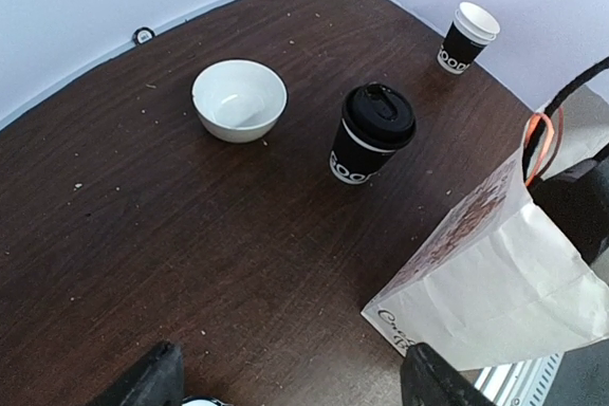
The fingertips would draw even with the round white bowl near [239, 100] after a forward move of 16.2in.
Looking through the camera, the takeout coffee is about 14.3in away.
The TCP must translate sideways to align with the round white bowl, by 2.9in left.
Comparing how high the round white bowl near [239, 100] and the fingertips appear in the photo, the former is higher.
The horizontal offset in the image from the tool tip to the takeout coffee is 3.3in right.
